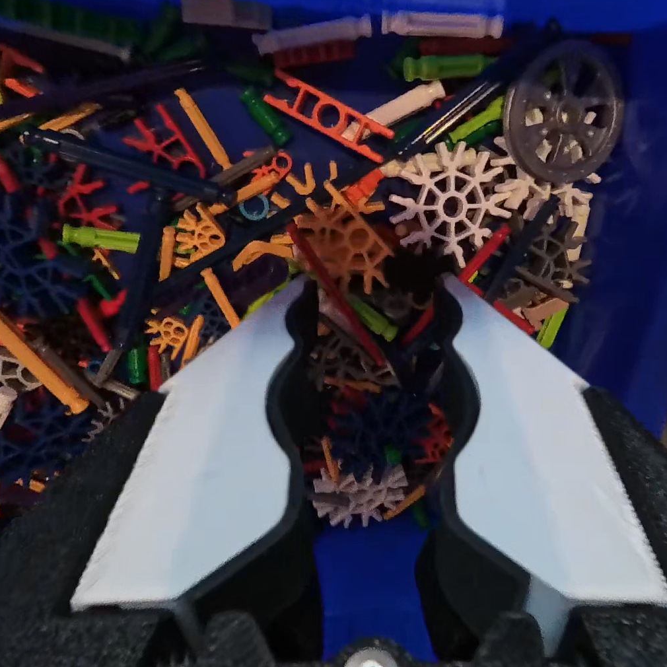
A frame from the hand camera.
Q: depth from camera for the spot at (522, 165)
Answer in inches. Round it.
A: Around 6 in.
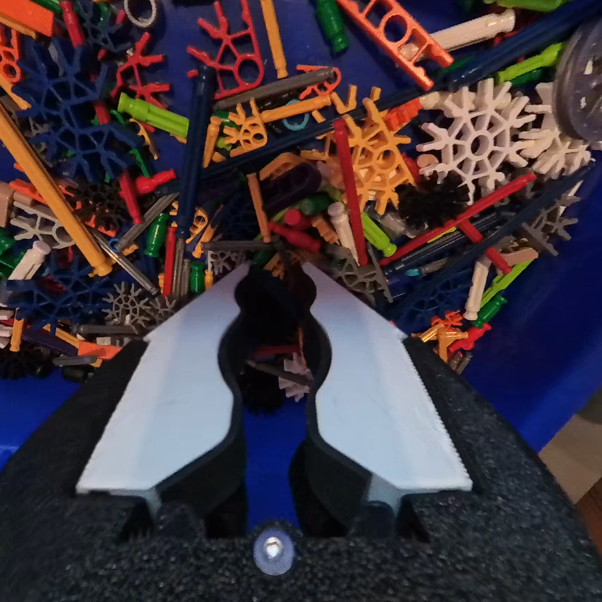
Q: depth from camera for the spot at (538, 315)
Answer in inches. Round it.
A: Around 6 in.
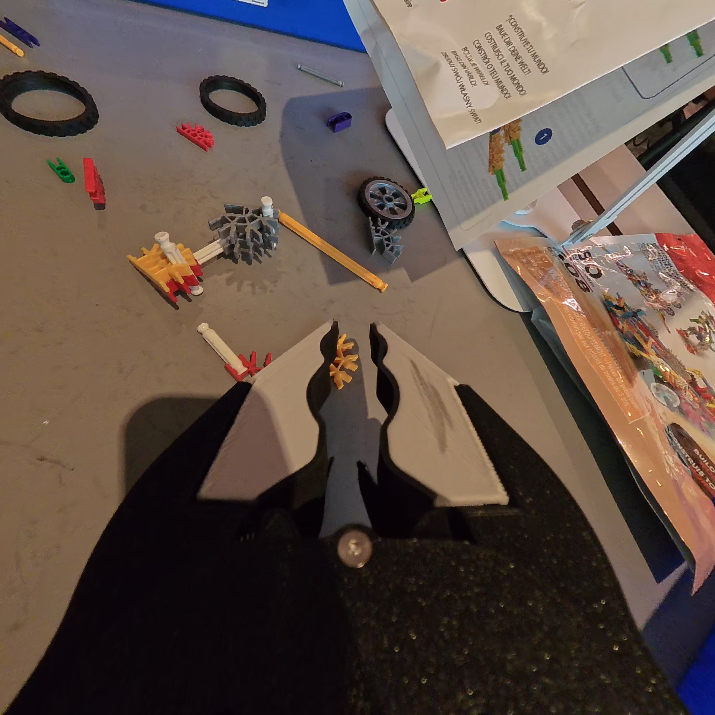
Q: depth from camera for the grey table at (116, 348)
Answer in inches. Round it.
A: Around 6 in.
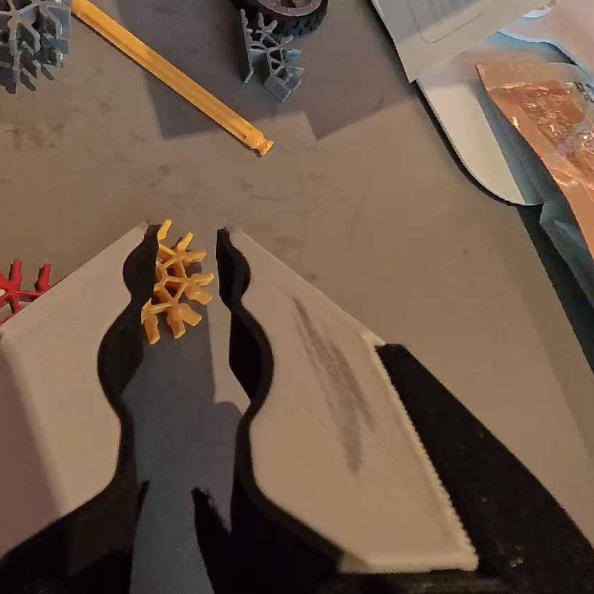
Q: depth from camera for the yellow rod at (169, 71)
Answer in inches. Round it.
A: Around 7 in.
